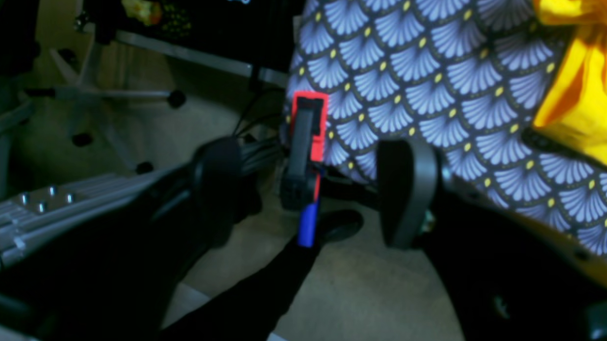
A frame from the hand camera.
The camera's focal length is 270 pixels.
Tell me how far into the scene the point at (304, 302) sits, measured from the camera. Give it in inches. Roughly 45.5 in from the viewpoint.
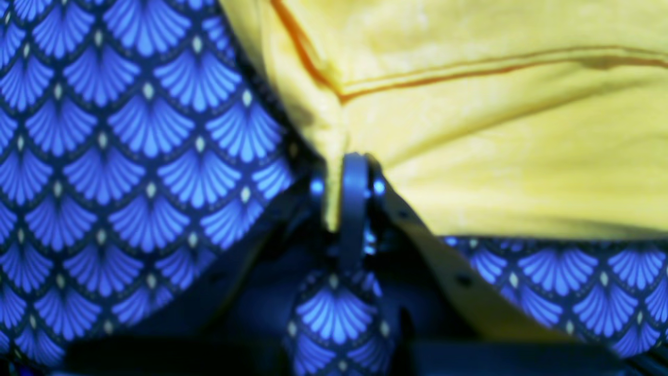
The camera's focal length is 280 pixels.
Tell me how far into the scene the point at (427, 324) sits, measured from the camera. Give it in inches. Roughly 2.7 in from the viewpoint.
